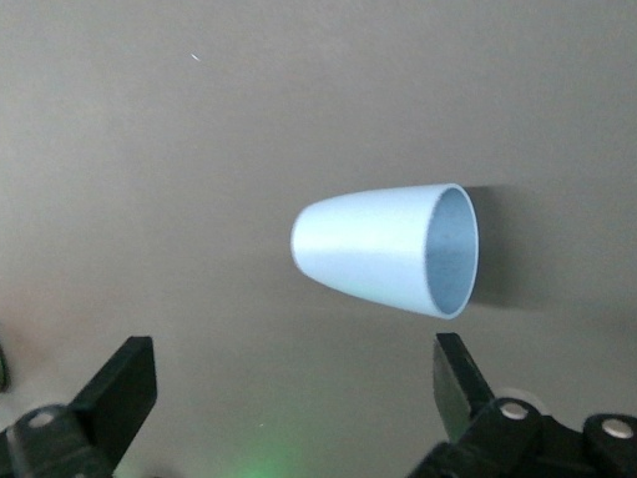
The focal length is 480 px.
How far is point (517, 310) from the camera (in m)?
0.305
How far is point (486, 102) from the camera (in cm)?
28.9
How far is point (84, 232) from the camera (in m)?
0.561
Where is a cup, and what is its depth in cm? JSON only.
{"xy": [395, 247], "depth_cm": 26.1}
